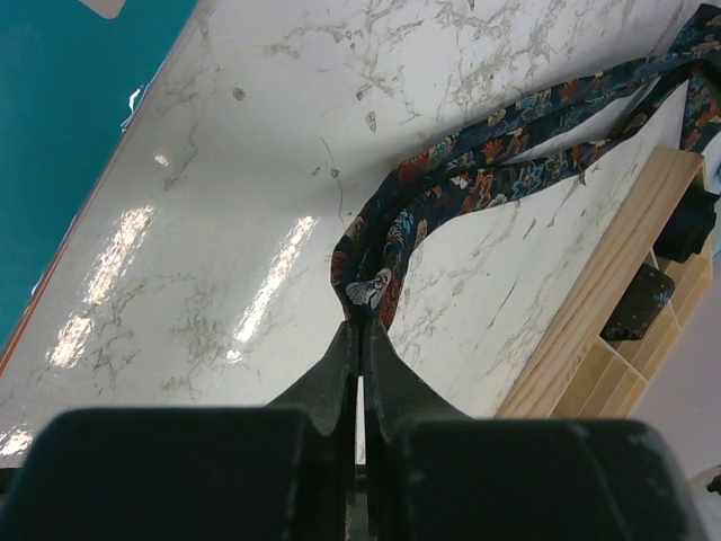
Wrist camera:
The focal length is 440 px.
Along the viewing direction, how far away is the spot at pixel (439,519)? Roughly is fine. 1 in.
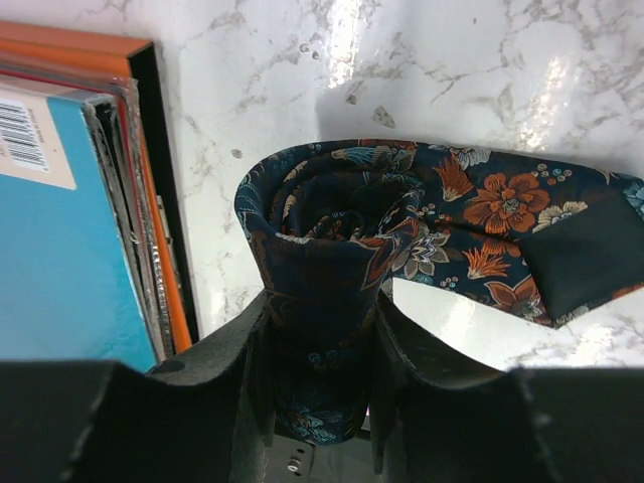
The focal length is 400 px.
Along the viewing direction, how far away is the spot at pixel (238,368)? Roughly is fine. 3 in.
